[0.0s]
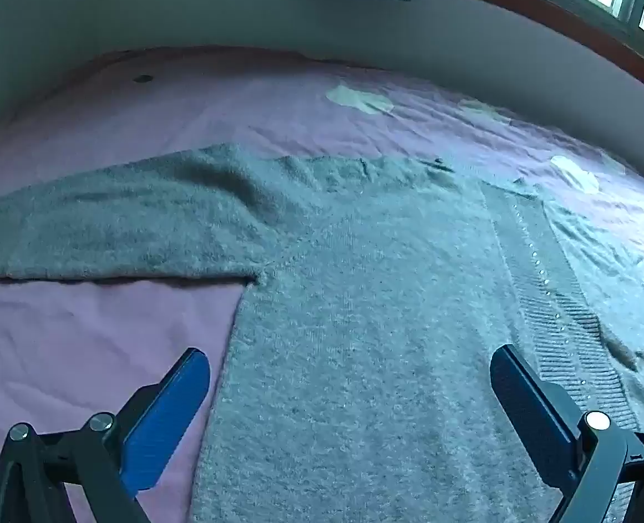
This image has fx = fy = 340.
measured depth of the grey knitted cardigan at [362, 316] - 0.208 meters
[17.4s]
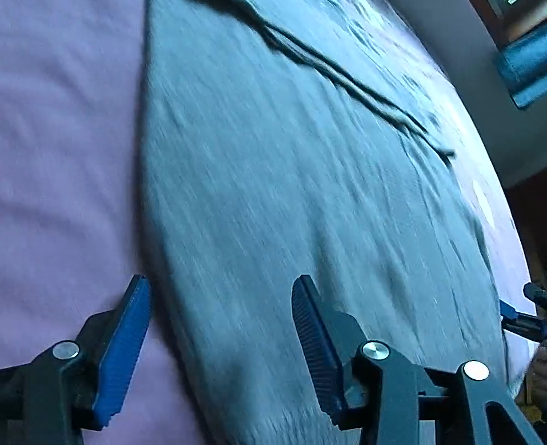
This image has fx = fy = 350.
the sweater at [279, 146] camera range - 0.206 meters
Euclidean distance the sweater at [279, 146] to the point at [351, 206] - 0.066 meters
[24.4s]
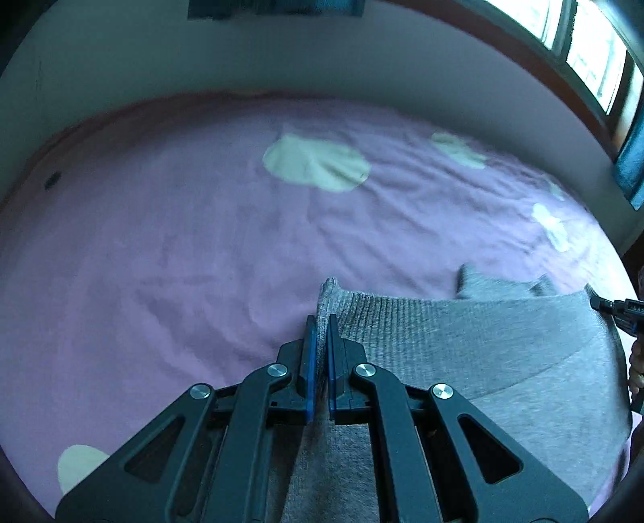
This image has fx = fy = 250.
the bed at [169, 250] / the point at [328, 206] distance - 0.118 meters
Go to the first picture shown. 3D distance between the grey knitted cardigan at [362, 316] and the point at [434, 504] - 0.117 meters
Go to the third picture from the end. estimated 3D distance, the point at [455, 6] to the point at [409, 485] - 0.784 meters
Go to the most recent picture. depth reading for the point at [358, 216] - 0.185 meters
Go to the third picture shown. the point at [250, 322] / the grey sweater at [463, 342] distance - 0.131 meters
